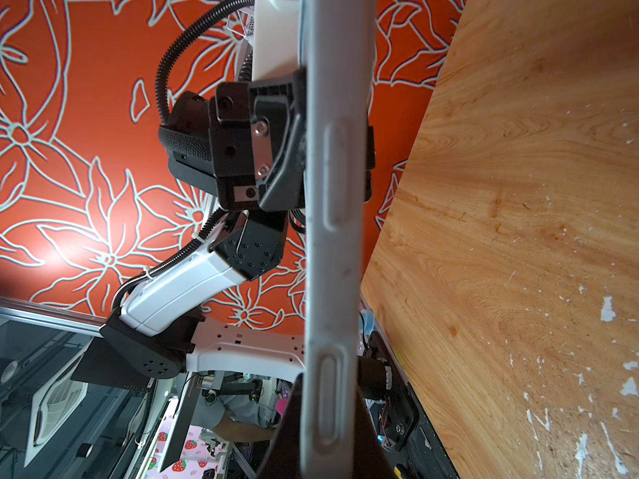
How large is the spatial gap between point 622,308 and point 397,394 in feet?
1.048

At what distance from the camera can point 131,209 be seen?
2.169 ft

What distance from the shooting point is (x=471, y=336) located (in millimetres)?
342

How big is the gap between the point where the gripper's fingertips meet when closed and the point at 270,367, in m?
0.353

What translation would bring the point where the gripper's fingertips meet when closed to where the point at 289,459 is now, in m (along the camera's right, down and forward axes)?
(-0.008, -0.002, -0.035)

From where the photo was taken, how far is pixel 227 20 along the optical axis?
1.838 ft

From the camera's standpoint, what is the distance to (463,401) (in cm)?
33.0

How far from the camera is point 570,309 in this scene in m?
0.242

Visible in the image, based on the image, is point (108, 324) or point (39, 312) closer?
point (108, 324)

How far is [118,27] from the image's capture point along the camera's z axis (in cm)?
56.0

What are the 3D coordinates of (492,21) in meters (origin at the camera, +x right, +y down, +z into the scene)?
(0.310, -0.366, 0.465)

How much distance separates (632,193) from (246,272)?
34.9 cm

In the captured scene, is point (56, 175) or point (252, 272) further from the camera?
point (56, 175)

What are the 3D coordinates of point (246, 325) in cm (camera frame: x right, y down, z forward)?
(-21.1, 23.3, 78.8)

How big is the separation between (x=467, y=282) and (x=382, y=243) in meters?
0.300

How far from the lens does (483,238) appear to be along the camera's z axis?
36.2 centimetres

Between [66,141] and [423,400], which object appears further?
[66,141]

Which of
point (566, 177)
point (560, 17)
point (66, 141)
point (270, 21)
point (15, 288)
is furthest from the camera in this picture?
point (15, 288)

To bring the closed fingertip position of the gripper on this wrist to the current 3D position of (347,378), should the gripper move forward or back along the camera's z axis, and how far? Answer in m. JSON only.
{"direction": "back", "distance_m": 0.043}

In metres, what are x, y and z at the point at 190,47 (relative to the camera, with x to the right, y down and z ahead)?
(-0.281, -0.393, 0.583)

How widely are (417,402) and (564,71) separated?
0.449 metres

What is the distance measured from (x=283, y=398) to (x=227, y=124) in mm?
1250

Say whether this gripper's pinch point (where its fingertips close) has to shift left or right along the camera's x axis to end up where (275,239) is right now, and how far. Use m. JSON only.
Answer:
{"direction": "left", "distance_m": 0.042}

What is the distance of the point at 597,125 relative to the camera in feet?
0.849

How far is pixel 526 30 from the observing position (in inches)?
14.97

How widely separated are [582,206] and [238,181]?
1.044 ft

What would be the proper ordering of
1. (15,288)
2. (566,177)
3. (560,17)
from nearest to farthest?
(566,177) < (560,17) < (15,288)
